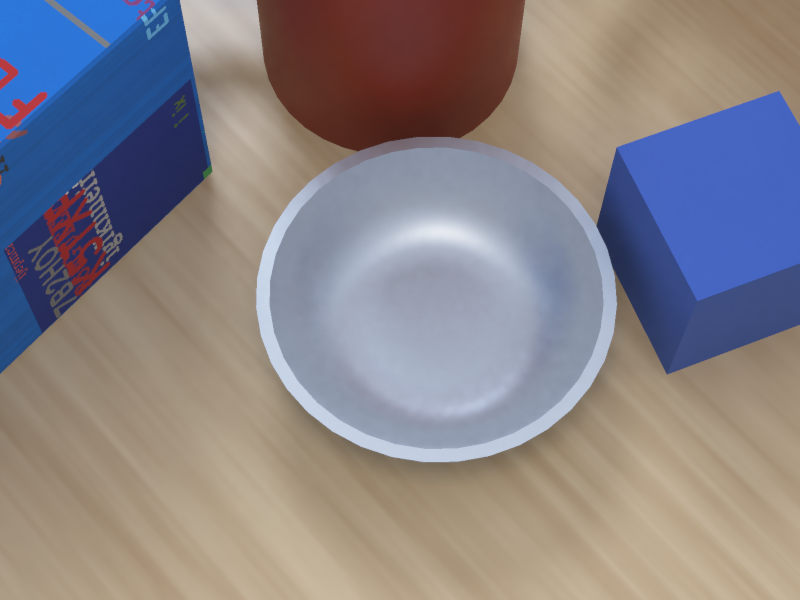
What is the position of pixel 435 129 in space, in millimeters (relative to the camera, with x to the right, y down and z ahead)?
(9, -42, 399)

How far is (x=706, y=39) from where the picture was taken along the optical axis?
0.423 m

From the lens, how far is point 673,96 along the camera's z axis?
0.415 meters

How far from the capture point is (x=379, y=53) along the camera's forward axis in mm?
366

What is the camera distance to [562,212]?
0.378 m

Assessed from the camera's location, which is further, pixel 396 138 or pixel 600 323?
pixel 396 138

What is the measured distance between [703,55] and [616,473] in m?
0.119

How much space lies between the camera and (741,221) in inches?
13.92

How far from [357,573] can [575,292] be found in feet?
0.270

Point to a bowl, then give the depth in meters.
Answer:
[436,299], 0.386 meters

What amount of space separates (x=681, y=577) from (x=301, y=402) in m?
0.094

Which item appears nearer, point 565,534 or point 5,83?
point 5,83

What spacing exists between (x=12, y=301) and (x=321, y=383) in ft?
0.236

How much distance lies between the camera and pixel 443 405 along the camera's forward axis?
374mm

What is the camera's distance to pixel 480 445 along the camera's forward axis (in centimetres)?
35.0

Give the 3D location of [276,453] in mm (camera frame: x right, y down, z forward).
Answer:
(-29, 35, 373)

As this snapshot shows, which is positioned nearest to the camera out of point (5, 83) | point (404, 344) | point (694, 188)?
point (5, 83)

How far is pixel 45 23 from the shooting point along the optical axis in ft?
1.086
